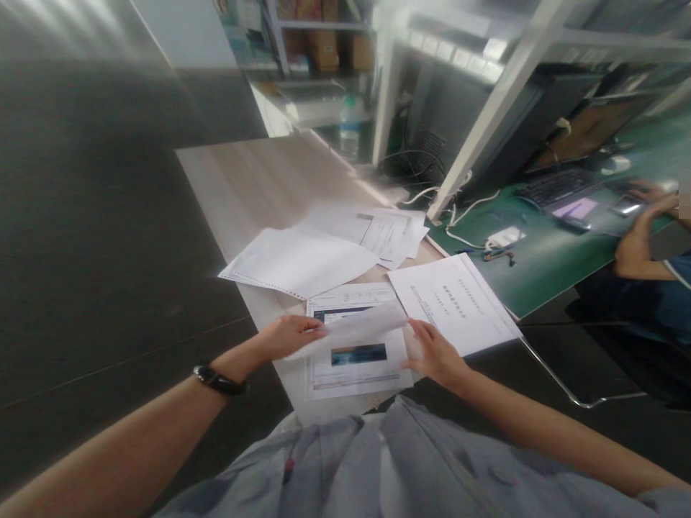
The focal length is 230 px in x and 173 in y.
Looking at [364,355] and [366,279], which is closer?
[364,355]

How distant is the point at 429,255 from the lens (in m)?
0.62

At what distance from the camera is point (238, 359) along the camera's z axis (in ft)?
0.94

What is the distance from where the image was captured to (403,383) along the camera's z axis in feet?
1.46

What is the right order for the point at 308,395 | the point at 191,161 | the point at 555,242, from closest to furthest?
the point at 308,395 < the point at 555,242 < the point at 191,161

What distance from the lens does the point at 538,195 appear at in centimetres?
71.8

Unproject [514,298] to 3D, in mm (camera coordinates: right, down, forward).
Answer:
(431, 133, 520)

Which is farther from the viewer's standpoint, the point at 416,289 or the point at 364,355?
the point at 416,289

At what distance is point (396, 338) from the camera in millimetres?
497

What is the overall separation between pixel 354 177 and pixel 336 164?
0.405 feet

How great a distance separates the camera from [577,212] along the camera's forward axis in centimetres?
69.8

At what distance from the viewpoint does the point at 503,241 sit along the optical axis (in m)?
0.60

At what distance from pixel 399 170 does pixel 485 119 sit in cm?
41.2

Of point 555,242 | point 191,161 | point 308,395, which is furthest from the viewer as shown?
point 191,161

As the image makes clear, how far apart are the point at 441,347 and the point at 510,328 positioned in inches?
10.39

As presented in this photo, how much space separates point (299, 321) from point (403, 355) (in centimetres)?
27.8

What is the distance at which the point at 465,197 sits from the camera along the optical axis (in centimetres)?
63.7

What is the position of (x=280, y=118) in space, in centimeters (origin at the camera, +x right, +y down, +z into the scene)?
(-28.1, -84.5, 110.1)

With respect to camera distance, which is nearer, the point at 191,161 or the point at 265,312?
the point at 265,312

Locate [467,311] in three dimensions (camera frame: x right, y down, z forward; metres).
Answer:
(0.301, 0.173, 0.521)

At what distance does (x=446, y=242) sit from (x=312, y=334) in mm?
490

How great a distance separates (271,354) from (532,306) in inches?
24.06

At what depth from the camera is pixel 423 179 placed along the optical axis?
2.314 feet
